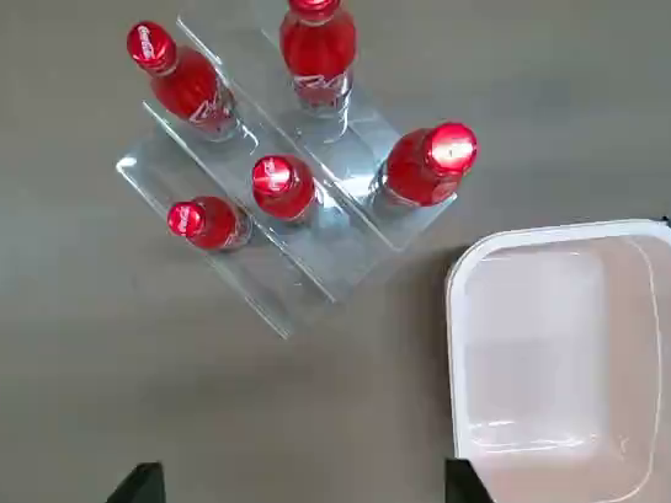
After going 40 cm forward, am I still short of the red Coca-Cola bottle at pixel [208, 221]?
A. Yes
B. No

B

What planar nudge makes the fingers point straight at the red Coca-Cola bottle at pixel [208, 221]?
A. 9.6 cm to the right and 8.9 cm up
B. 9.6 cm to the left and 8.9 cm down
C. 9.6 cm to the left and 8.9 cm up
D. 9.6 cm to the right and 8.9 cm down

C

